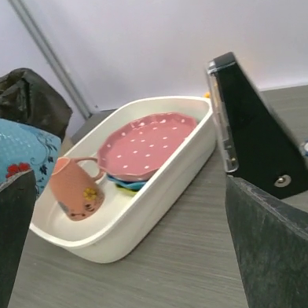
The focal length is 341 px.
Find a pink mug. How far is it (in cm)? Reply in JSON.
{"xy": [76, 187], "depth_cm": 60.5}
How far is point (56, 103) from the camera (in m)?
0.709
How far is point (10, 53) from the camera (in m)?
0.935
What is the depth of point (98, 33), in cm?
88.2
